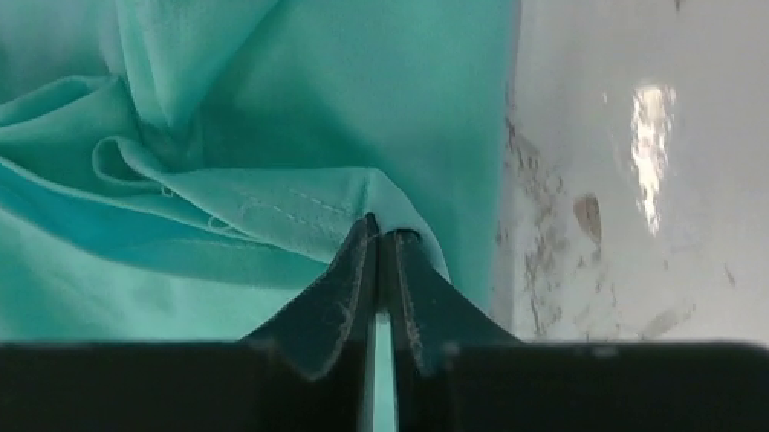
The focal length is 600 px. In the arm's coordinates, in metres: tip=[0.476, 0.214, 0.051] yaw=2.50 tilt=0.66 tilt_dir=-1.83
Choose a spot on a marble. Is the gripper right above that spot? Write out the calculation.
Marble: pixel (693, 167)
Going straight down, the gripper lands at: (403, 208)
Error right in the image ≈ 0.076 m
Error up in the image ≈ 0.014 m
Image right, in the arm's axes = (cos(yaw), sin(yaw)) = (cos(2.50), sin(2.50)) = (-0.801, 0.598)
Image up, in the arm's axes = (-sin(yaw), cos(yaw)) = (-0.598, -0.801)
Move = error right × image right + error up × image up = 0.076 × (-0.801, 0.598) + 0.014 × (-0.598, -0.801) = (-0.069, 0.034) m
Target = tip + move = (0.476, 0.214) + (-0.069, 0.034) = (0.407, 0.248) m
Length of the move = √((-0.069)² + 0.034²) = 0.077 m
Lined up (within 0.02 m)? 0.077 ≥ 0.02, so no
